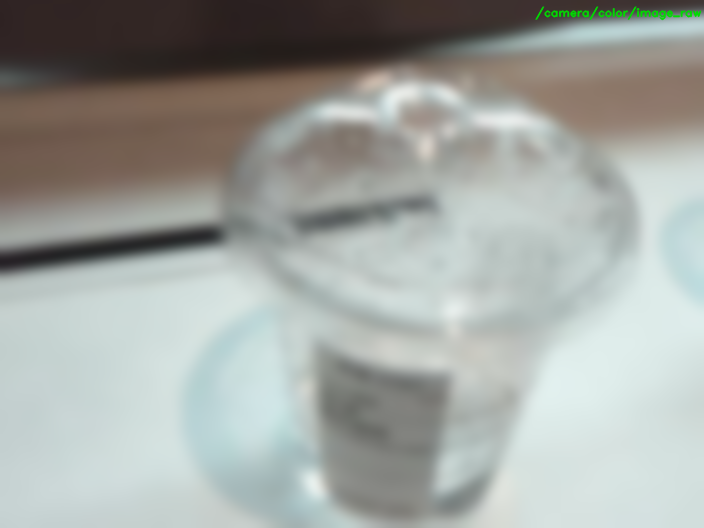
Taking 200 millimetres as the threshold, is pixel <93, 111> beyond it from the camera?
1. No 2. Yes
2

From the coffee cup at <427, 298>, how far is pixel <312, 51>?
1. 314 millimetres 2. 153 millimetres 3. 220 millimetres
1

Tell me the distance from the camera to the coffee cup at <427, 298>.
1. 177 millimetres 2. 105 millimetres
1

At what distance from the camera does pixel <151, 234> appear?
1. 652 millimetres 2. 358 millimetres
2

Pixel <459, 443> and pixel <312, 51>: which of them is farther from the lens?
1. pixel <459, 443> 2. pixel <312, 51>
2

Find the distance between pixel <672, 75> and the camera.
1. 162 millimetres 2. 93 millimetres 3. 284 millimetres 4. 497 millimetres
4

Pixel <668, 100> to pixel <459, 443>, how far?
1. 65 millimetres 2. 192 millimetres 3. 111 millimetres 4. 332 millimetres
4

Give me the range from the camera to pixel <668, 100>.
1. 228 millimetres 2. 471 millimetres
2

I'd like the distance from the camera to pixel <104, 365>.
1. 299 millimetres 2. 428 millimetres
1

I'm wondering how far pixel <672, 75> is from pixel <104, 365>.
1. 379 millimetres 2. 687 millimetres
1

